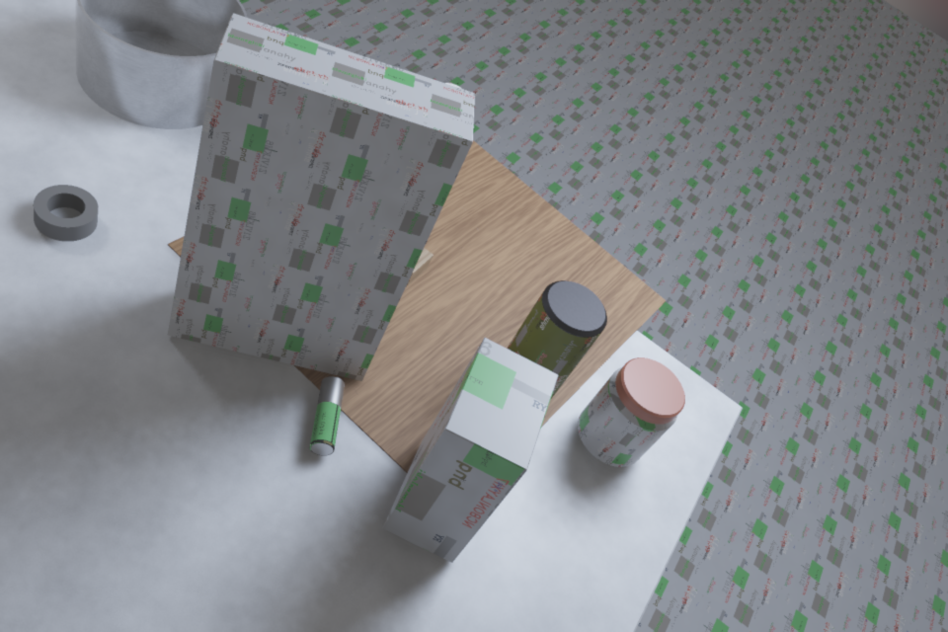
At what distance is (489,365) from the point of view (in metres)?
0.668

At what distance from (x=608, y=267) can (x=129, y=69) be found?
1.859ft

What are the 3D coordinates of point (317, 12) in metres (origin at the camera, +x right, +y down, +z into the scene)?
(-0.479, -0.930, 2.682)

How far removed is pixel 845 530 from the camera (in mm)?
2116

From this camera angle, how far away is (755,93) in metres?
3.396

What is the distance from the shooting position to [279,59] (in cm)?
58.6

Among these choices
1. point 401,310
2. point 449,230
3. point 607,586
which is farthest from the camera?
point 449,230

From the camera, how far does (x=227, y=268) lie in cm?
70.7

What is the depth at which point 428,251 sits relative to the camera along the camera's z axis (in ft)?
3.031

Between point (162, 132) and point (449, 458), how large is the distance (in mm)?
521

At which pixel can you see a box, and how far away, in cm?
(311,197), 64.8 cm

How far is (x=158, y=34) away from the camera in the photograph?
1.020 m

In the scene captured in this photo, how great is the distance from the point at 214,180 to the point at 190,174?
0.959 feet

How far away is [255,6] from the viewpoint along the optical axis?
101.85 inches

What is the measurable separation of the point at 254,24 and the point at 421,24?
2371mm

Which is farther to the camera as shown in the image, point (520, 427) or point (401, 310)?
point (401, 310)

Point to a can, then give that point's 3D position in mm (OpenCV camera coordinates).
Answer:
(560, 328), at (77, 11, 785)

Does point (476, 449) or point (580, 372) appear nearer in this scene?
point (476, 449)

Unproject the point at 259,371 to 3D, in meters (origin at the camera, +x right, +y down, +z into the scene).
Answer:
(-0.193, 0.050, 0.787)
